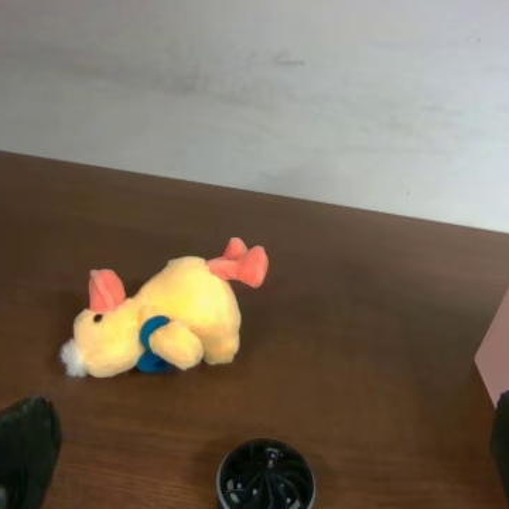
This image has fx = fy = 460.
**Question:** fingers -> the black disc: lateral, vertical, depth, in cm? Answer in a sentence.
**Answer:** The TCP reaches the black disc after a tool-frame translation of 0.6 cm to the left, 13.5 cm down and 9.1 cm forward.

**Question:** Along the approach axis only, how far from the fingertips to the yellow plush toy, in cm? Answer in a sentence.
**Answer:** In the gripper's forward direction, the gap from the tips to the yellow plush toy measures 17.6 cm.

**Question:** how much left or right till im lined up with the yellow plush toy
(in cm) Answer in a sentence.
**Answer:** Taken left-right from the claw, the yellow plush toy is located 7.6 cm to the left.

